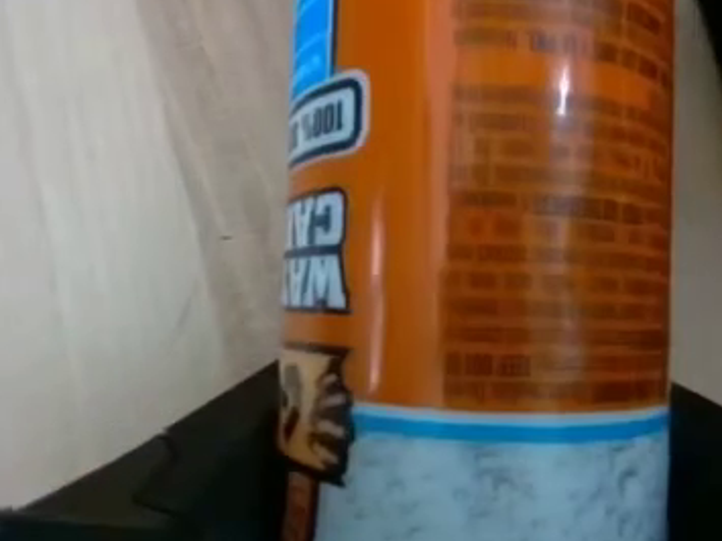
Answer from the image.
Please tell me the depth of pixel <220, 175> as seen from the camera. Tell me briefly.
Close to 12.1 centimetres.

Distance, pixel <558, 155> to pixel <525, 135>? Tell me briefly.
0.4 centimetres or so.

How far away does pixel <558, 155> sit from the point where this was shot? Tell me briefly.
Roughly 7.1 centimetres.

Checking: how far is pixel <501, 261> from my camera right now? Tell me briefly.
Looks like 7.1 centimetres.

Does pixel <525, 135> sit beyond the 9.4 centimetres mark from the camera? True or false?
False.

